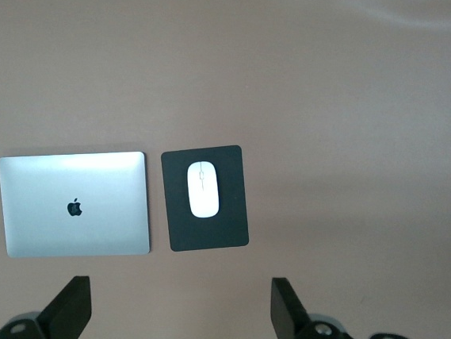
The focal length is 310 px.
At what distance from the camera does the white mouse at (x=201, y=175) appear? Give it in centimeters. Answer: 61.4
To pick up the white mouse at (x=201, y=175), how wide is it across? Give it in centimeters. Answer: 5.7
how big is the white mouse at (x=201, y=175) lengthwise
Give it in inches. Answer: 4.4
